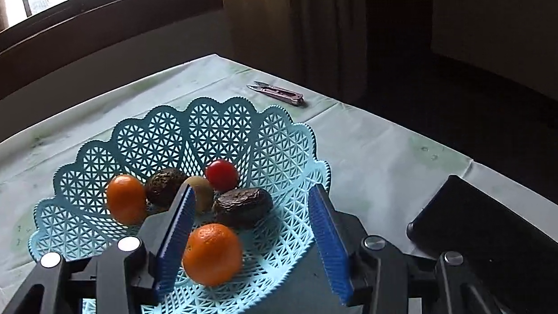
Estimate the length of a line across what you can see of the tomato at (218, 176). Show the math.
Actual span ≈ 2.5 cm
Endpoints: (208, 181), (236, 170)
Span in the image = √((236 − 208)² + (181 − 170)²) = 30 px
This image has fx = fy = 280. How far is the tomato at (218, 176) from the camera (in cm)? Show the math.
Distance from the camera = focal length × actual span / span in the image = 280 × 2.5 / 30 = 23.3 cm
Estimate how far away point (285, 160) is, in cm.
20.7
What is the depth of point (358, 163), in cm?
23.4
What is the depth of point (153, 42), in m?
0.746
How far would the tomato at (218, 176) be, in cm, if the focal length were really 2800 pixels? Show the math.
Distance from the camera = focal length × actual span / span in the image = 2800 × 2.5 / 30 = 233.3 cm
